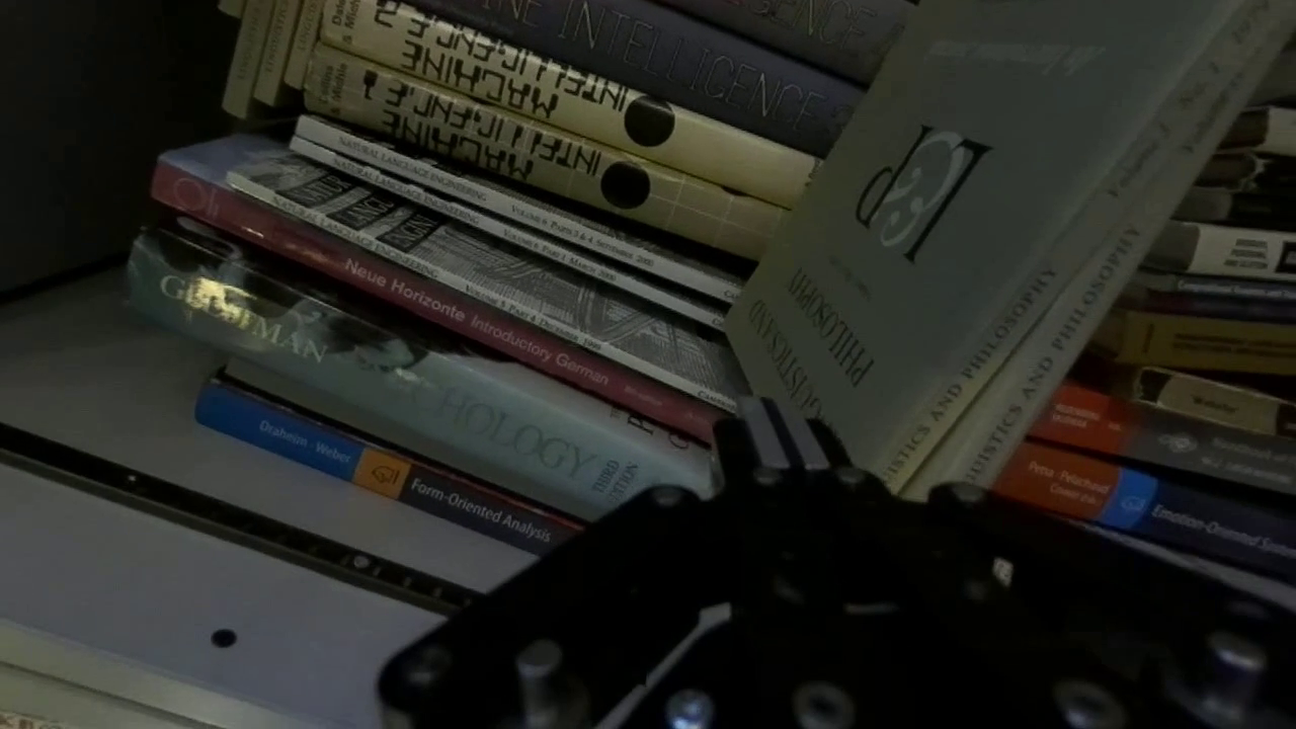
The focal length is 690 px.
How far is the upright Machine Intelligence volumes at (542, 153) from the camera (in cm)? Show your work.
Real size ≈ 2.8 cm
Edges: (531, 185), (551, 128)
Apparent size = √((551 - 531)² + (185 - 128)²) = 60 px
Depth = focal length × real size / apparent size = 690 × 2.8 / 60 = 32.2 cm
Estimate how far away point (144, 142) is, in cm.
39.1
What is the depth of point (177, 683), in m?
0.229
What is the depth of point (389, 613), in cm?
28.8
